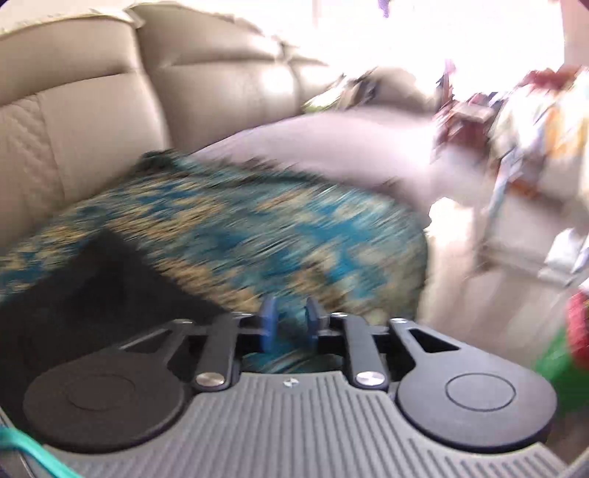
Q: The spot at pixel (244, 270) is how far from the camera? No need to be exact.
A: The estimated depth of the spot at pixel (244, 270) from the camera is 226 mm.
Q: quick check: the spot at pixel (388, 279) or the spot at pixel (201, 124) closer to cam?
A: Comparing the spot at pixel (388, 279) and the spot at pixel (201, 124), the smaller distance from the camera belongs to the spot at pixel (388, 279).
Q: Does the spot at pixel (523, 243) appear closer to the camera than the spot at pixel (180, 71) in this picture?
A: nope
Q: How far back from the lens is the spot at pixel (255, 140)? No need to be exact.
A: The distance from the camera to the spot at pixel (255, 140) is 642 mm.
